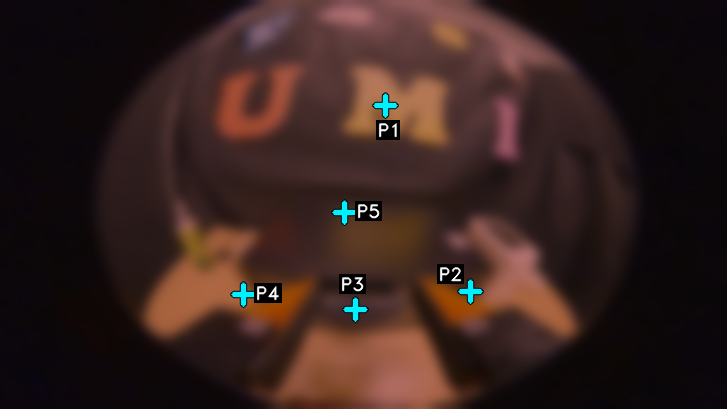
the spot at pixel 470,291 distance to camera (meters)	0.20
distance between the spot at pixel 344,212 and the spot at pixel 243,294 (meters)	0.30
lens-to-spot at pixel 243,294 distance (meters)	0.29
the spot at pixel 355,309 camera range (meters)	0.16
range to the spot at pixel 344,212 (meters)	0.31
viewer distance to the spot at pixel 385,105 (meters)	0.48
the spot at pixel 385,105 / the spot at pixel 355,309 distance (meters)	0.58
